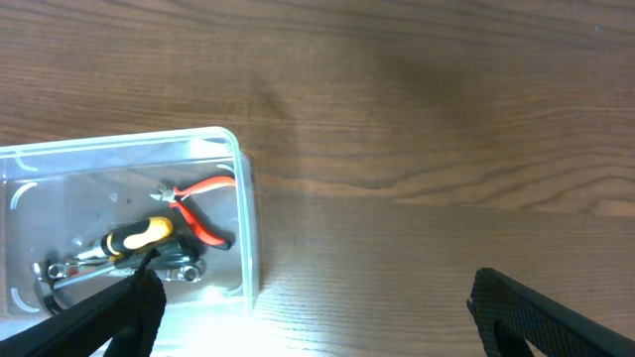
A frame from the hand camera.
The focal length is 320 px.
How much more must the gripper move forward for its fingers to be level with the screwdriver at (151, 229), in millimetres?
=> 202 mm
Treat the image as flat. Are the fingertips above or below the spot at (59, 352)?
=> above
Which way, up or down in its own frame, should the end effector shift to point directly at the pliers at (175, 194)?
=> down
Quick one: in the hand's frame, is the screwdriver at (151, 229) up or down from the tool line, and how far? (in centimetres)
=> down: 11.3 cm
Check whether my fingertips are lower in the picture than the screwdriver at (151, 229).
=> yes
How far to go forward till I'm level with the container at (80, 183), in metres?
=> 0.263 m
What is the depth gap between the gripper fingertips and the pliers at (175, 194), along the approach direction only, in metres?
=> 0.251 m
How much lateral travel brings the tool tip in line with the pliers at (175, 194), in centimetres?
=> left: 16.0 cm
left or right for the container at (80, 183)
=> left
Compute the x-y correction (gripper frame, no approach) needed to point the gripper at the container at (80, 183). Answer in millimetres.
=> left: 275 mm; down: 91 mm
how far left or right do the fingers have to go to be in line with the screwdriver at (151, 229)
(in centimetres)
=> left: 16.8 cm
